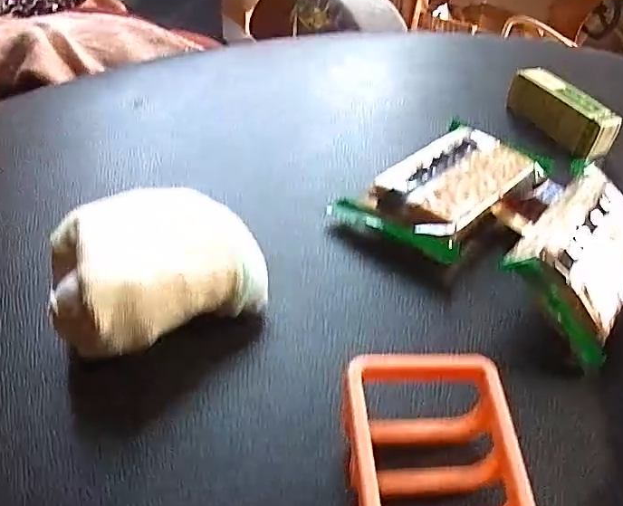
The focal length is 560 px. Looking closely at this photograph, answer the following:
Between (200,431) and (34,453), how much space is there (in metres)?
0.059

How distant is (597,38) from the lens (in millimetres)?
1426

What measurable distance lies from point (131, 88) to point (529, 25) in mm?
731

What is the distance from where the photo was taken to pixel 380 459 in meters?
0.169

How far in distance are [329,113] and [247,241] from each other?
5.99 inches

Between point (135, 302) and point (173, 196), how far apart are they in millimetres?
52

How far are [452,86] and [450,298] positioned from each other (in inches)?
8.61

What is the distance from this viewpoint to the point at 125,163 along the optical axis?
0.940 ft

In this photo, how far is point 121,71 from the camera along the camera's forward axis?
1.224 feet

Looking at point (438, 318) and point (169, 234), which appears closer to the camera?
point (169, 234)

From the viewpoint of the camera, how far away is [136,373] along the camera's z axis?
0.621 ft

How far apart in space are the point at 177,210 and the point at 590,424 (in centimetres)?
17.4

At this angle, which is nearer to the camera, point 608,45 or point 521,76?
point 521,76

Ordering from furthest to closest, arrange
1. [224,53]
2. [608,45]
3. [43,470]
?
[608,45], [224,53], [43,470]

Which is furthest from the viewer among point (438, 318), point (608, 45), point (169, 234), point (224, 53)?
point (608, 45)

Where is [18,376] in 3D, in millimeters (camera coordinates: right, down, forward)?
(-111, 38, 186)

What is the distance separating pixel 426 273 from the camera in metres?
0.237

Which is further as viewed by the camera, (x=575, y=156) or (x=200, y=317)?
(x=575, y=156)

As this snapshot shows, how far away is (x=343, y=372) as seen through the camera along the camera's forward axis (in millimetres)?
194

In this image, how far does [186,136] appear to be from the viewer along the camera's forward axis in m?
0.307

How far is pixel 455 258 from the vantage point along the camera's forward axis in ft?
0.773

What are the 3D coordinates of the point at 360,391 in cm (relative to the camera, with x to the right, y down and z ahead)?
(1.5, 4.1, 16.3)

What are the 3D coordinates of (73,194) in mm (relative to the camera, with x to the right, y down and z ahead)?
(-120, -36, 267)
